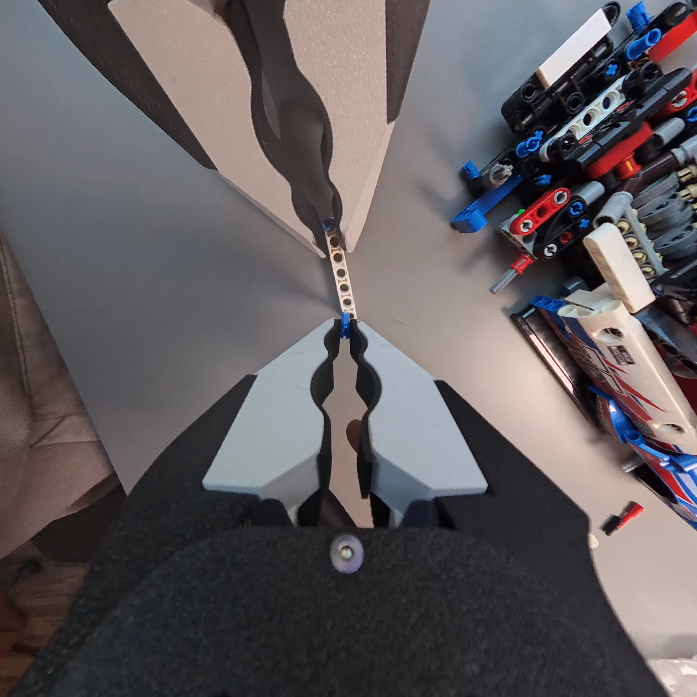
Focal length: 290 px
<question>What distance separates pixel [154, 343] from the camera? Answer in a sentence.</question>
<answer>Relative to the camera, pixel [154, 343] sits at a depth of 17.8 centimeters.</answer>
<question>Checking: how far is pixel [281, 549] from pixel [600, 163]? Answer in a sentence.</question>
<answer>The direct distance between pixel [281, 549] and pixel [600, 163] works out to 17.0 centimeters.</answer>
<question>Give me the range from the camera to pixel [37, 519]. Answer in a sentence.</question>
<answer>The camera is separated from pixel [37, 519] by 20.1 centimeters.</answer>
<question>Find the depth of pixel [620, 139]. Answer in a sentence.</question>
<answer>From the lens, pixel [620, 139] is about 10.9 centimeters away.</answer>
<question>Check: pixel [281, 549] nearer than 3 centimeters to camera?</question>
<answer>No.</answer>
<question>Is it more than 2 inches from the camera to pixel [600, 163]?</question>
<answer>Yes.</answer>
